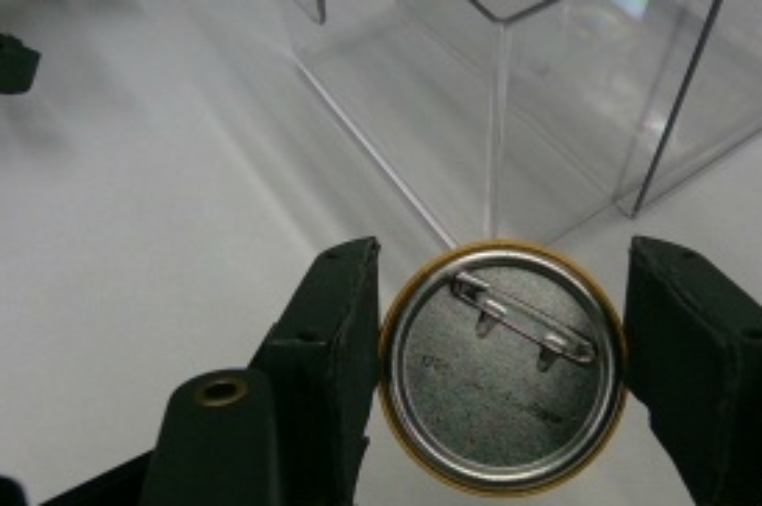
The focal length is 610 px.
### Quick one: is the round metal-backed pin badge under 2 cm wide? Answer yes or no.
no

